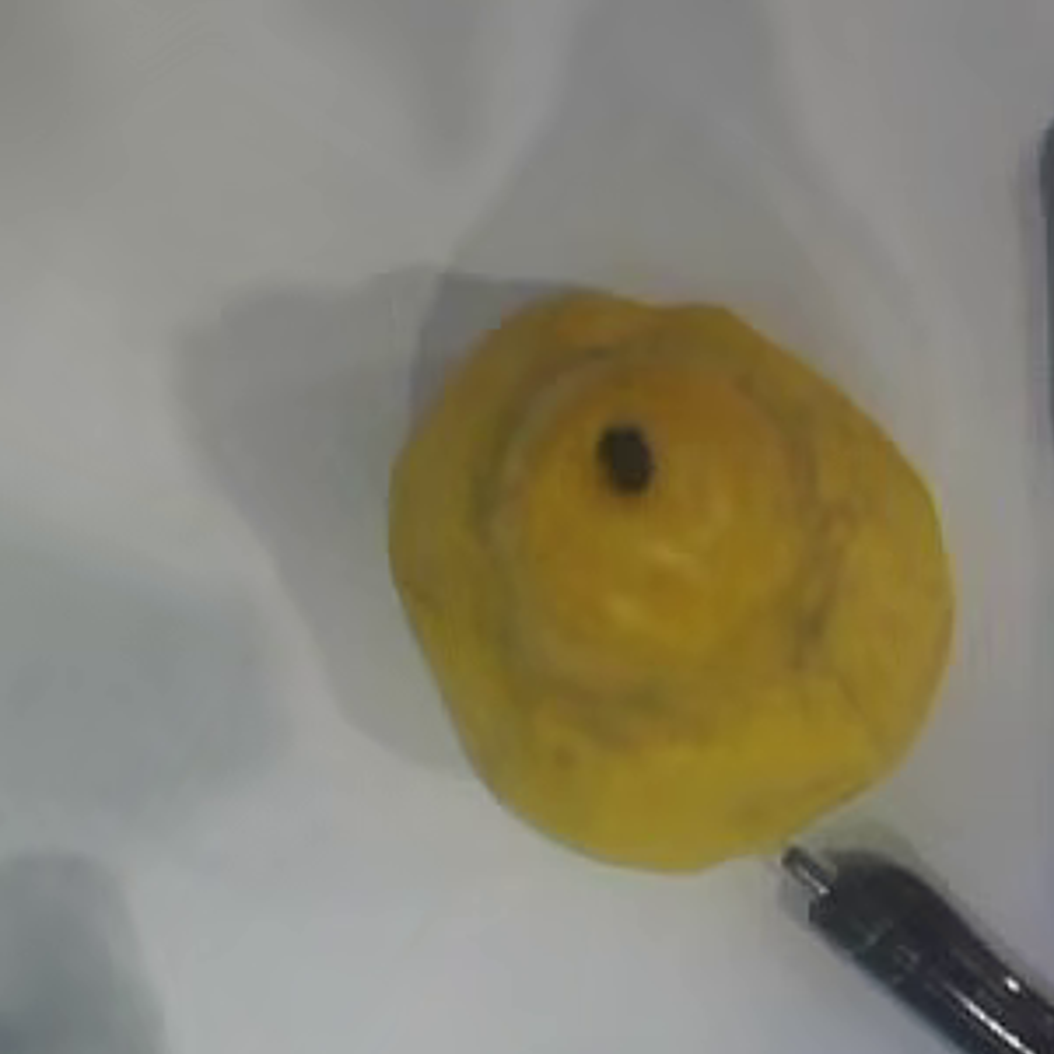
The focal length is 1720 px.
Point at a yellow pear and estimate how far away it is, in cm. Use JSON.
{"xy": [674, 569], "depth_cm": 17.0}
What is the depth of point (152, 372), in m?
0.240
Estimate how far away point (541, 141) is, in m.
0.240
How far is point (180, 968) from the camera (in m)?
0.255
